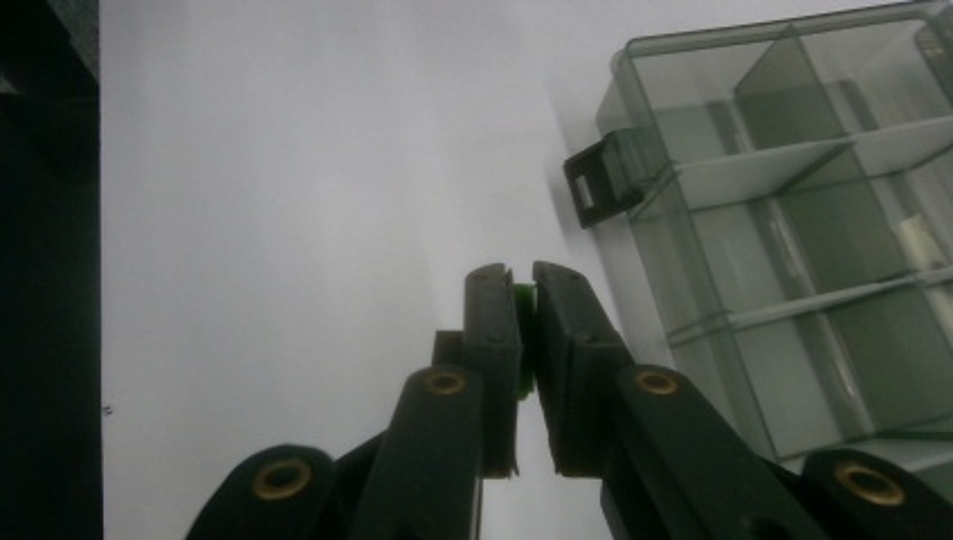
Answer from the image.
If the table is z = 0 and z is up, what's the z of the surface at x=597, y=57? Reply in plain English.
It's 0.0 cm up.
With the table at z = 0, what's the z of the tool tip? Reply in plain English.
I'd estimate 6.3 cm.
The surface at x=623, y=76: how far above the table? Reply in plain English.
Its height is 3.7 cm.
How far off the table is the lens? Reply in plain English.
The camera is at 17.2 cm.
